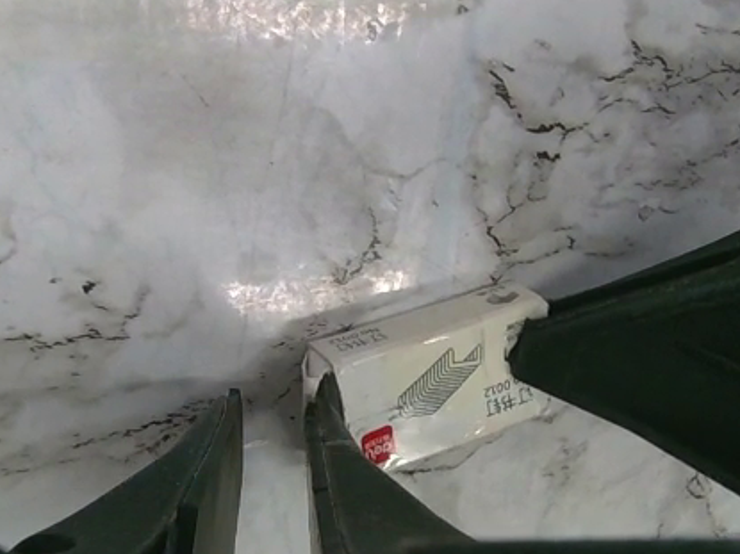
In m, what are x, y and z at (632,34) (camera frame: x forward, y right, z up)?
(0.175, 0.061, 0.057)

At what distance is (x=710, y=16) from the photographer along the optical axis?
0.184 m

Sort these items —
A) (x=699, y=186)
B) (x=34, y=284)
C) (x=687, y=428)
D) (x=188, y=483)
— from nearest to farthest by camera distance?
(x=188, y=483), (x=34, y=284), (x=687, y=428), (x=699, y=186)

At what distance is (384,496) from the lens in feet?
0.293

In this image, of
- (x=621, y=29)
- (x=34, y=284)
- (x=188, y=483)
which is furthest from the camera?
(x=621, y=29)

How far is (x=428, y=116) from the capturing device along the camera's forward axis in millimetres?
157

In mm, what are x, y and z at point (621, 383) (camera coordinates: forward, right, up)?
(155, 54, -23)

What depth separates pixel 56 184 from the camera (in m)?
0.126

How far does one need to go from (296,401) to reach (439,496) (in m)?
0.054

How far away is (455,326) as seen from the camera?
15.8 centimetres

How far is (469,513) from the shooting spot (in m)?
0.194

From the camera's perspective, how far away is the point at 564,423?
20.0cm

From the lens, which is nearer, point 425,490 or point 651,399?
point 651,399

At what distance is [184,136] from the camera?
134 millimetres

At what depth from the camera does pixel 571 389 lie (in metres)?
0.161

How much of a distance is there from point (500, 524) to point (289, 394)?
0.271 feet

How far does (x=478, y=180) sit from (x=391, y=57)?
36mm

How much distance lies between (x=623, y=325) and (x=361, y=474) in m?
0.077

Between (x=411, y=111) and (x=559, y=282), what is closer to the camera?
(x=411, y=111)

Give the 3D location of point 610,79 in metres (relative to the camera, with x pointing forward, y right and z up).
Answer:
(0.176, 0.057, 0.047)

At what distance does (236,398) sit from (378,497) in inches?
2.42

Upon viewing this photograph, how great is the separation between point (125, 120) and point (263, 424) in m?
0.073
